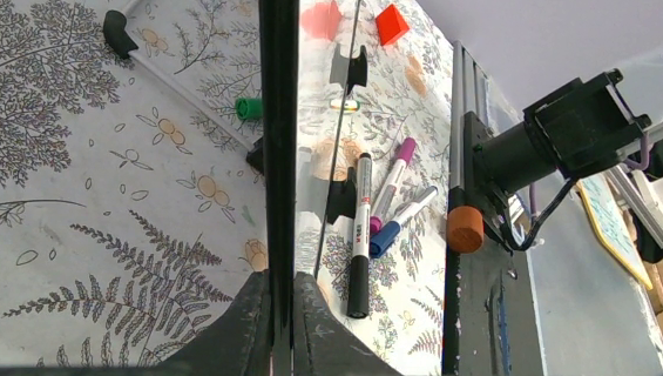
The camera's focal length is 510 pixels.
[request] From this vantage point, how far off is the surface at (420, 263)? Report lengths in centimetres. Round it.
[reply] 38
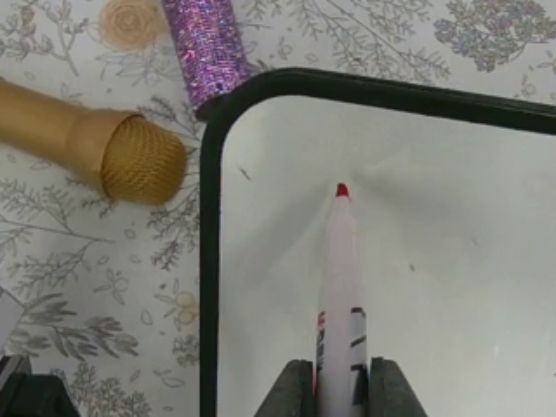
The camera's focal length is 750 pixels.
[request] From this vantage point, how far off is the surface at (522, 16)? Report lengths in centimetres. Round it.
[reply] 46
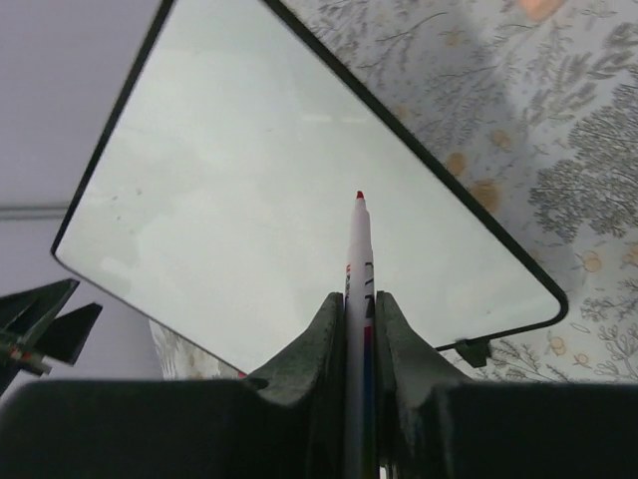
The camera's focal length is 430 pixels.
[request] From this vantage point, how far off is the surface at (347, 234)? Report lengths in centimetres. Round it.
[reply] 29
